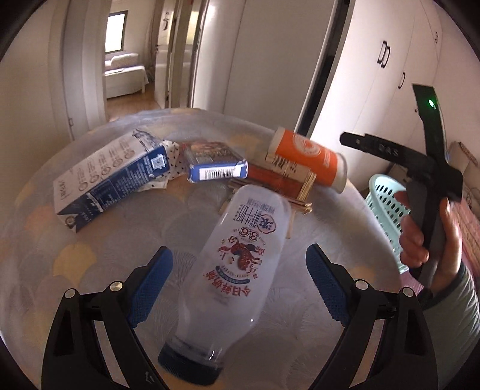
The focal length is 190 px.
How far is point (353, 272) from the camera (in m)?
0.163
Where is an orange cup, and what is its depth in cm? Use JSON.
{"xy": [309, 157], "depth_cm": 22.5}
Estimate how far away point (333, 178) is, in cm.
22.1
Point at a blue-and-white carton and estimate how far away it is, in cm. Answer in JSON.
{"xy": [111, 179], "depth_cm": 13.9}
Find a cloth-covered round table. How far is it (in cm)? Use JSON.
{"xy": [90, 254], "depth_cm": 12.2}
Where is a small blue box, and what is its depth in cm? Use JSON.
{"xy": [216, 166], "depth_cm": 16.7}
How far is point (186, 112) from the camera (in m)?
0.329
